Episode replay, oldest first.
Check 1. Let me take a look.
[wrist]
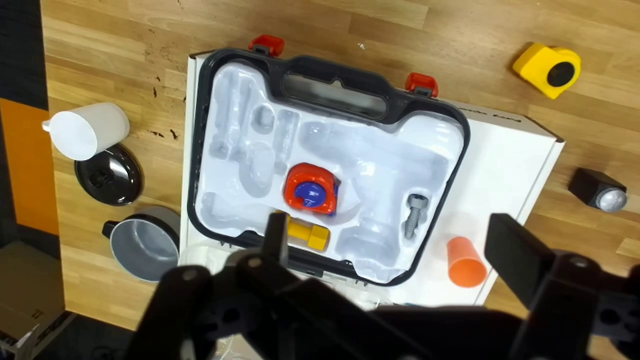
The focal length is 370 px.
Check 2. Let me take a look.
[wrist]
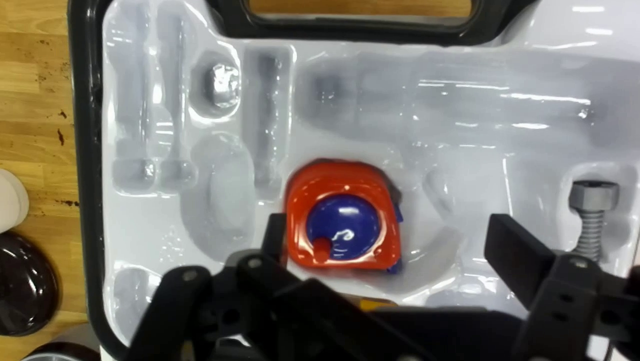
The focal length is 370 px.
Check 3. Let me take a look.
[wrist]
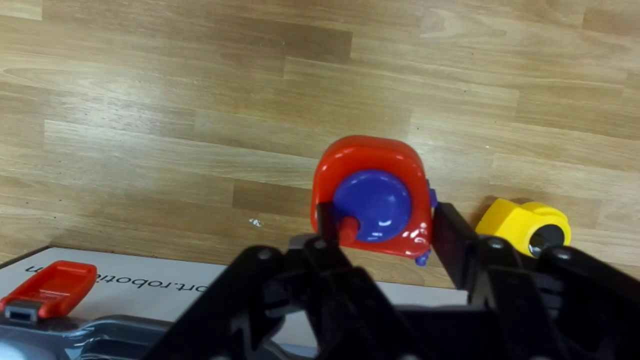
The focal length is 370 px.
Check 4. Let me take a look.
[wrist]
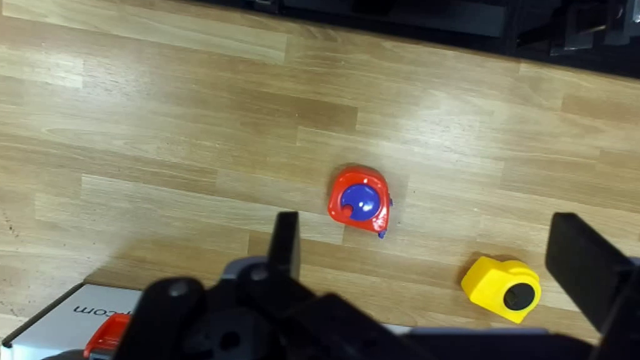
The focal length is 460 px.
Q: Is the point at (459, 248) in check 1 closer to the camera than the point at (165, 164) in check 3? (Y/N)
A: N
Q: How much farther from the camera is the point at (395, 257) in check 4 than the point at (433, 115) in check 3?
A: 14.4 cm
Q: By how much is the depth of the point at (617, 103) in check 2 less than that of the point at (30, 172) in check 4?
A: 29.1 cm
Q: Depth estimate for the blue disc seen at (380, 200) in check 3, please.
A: 15.7 cm
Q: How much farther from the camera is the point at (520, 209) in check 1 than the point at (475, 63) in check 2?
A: 25.3 cm
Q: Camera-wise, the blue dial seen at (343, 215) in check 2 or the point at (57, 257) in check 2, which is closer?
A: the blue dial seen at (343, 215) in check 2
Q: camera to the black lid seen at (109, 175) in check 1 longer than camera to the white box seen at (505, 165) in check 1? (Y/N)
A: Y
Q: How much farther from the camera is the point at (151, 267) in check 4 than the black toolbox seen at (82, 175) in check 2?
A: 26.8 cm
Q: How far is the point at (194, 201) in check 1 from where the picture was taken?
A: 45.3 cm
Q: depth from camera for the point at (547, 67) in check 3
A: 30.2 cm
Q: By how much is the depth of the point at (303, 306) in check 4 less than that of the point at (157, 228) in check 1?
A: 51.7 cm
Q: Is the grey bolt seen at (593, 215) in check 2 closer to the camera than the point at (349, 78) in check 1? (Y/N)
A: Y
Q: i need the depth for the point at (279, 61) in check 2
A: 17.4 cm
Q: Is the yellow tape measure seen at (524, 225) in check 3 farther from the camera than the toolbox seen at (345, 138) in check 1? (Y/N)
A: N
